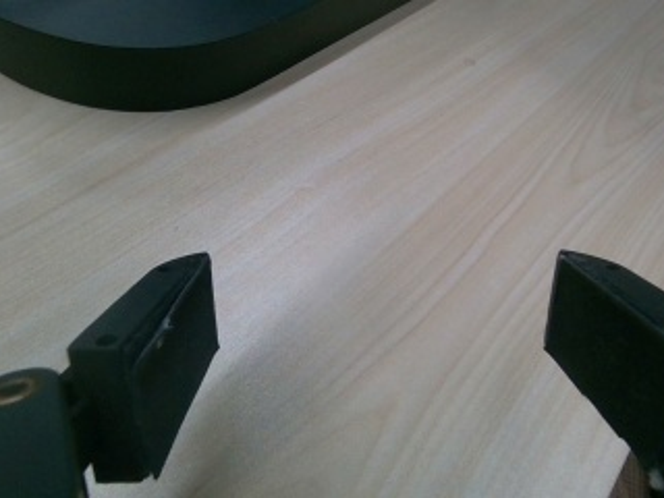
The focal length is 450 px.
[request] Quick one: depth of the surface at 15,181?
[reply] ~147 millimetres.
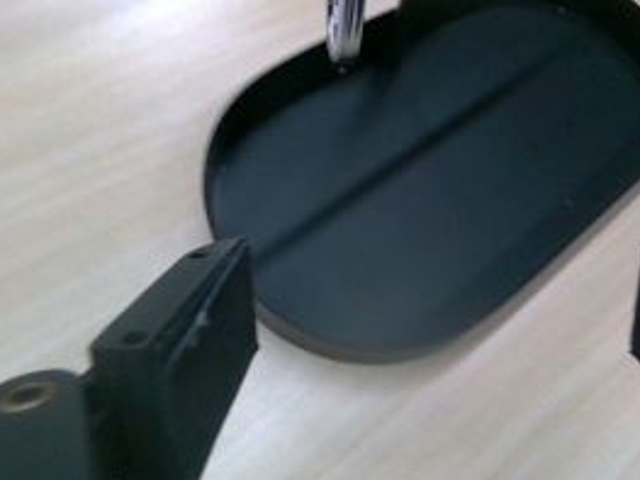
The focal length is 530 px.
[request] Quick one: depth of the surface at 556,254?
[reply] ~243 millimetres.
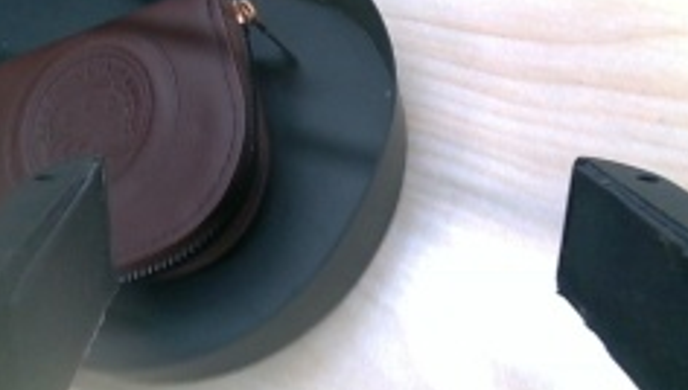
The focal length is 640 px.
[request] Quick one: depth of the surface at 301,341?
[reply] ~183 millimetres.
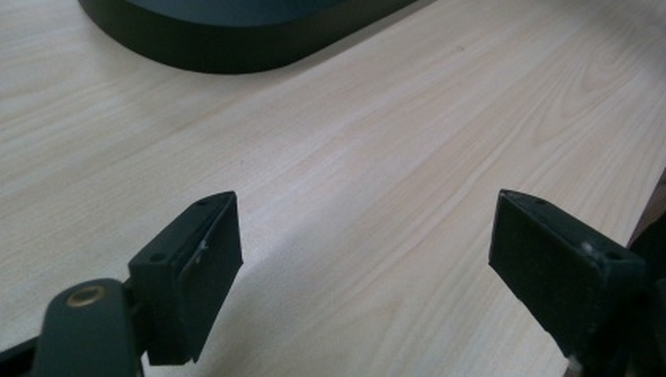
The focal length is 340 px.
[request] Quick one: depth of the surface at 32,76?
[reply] ~148 millimetres.
